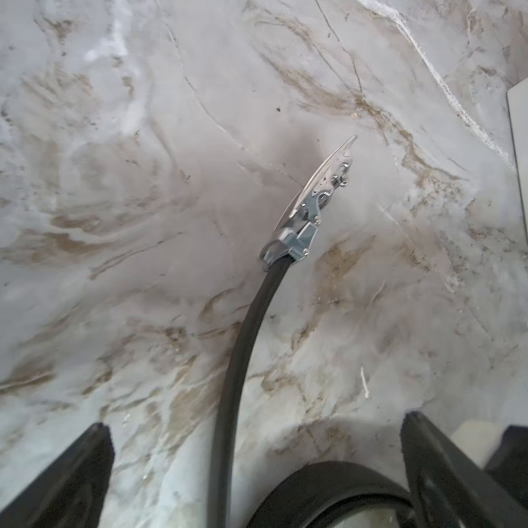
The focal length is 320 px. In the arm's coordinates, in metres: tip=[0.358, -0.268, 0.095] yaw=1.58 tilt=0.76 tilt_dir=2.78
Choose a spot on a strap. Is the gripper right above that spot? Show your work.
Strap: at (236, 355)
Where the gripper would land: (196, 393)
Gap right in the picture ≈ 0.020 m
Gap up in the picture ≈ 0.019 m
Picture right, in the arm's axes = (cos(yaw), sin(yaw)) = (cos(1.58), sin(1.58)) = (-0.009, 1.000)
Picture up, in the arm's axes = (-sin(yaw), cos(yaw)) = (-1.000, -0.009)
Move = gap right * picture right + gap up * picture up = 0.020 * (-0.009, 1.000) + 0.019 * (-1.000, -0.009) = (-0.019, 0.020) m
Goal = tip + move = (0.358, -0.268) + (-0.019, 0.020) = (0.339, -0.248) m
Length of the move = sqrt((-0.019)^2 + 0.020^2) = 0.028 m
Lined up (within 0.02 m)? 0.028 >= 0.02, so no
